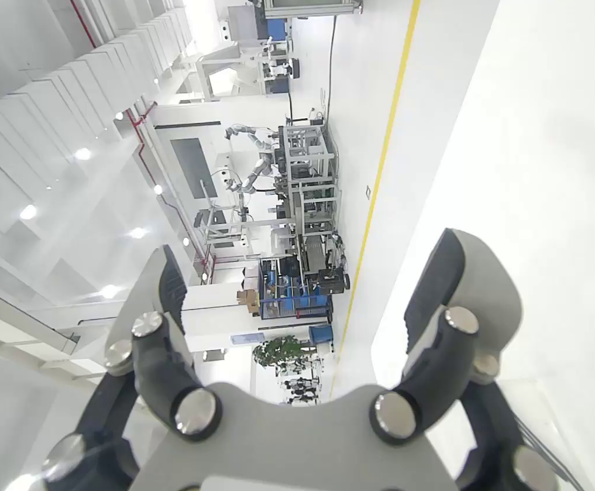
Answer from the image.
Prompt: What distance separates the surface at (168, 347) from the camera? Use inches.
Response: ~3 inches

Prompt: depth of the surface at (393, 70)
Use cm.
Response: ~190 centimetres

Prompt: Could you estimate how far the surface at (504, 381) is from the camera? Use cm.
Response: ~30 centimetres

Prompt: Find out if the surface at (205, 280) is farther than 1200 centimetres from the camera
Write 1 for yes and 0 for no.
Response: 0

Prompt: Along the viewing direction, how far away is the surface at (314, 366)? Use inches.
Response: ~236 inches

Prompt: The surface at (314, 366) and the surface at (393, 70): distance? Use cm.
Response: ~576 centimetres

